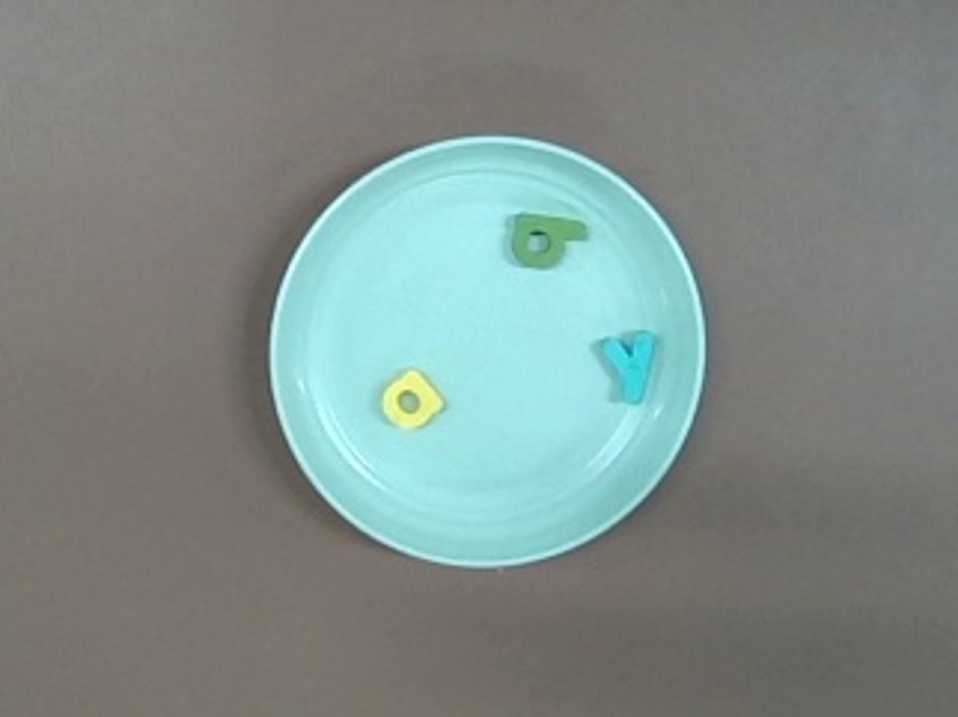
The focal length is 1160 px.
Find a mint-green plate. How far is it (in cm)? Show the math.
Pixel: (534, 459)
Edges: (272, 352), (703, 352)
Size in the image = 703 − 272 = 431 px
True size ≈ 19.8 cm
Depth = focal length × true size / size in the image = 1160 × 19.8 / 431 = 53.3 cm
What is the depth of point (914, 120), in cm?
53.0
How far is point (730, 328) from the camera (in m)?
0.547
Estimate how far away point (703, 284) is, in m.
0.543
